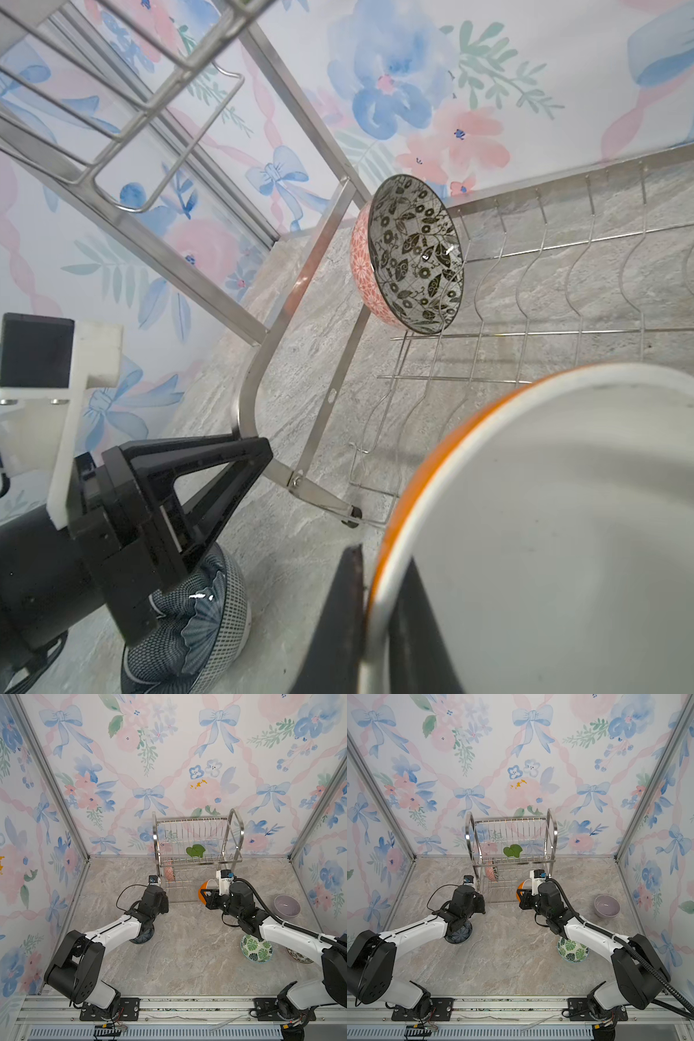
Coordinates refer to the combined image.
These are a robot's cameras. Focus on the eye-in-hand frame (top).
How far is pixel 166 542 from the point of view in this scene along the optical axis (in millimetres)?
206

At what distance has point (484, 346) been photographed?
341mm

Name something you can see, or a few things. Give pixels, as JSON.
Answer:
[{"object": "orange bowl", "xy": [604, 528]}]

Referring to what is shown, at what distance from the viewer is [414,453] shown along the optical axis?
32.9cm

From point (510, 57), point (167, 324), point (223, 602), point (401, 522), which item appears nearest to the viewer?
point (401, 522)

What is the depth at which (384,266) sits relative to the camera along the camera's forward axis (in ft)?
0.98

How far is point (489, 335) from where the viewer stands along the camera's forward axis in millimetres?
339

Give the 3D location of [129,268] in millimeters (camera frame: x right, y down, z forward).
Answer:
(-341, -118, 648)

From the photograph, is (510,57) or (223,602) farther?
(510,57)

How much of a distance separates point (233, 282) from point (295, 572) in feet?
1.82

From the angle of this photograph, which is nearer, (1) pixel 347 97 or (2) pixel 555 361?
(2) pixel 555 361

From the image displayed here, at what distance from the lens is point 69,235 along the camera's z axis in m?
0.59

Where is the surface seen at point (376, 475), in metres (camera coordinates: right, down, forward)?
(0.027, 0.106, 0.340)

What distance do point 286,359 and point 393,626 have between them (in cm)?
46.1

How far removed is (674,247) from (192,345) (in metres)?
0.69

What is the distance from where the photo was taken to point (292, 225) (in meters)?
0.75

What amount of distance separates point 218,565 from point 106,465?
191 millimetres

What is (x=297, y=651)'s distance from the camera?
11.84 inches
